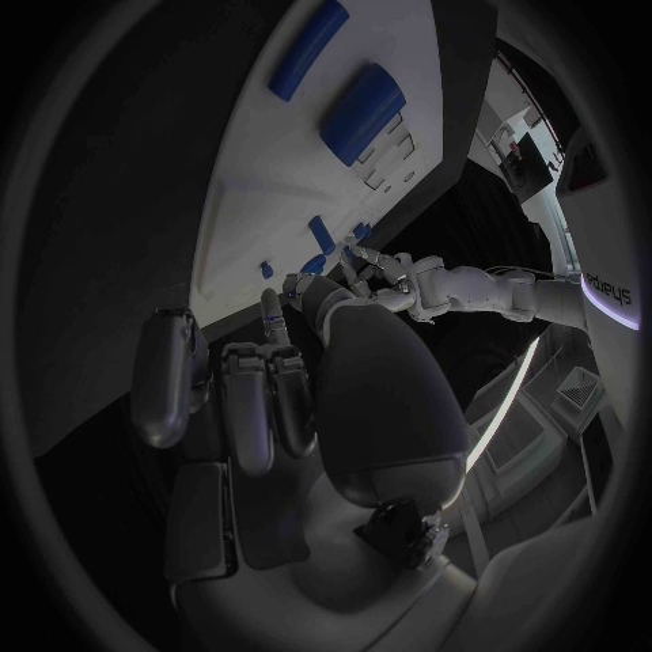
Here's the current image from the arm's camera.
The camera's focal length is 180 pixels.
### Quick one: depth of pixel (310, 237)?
234 mm

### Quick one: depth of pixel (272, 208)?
140 mm

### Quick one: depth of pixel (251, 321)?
439 mm

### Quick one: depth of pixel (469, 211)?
980 mm

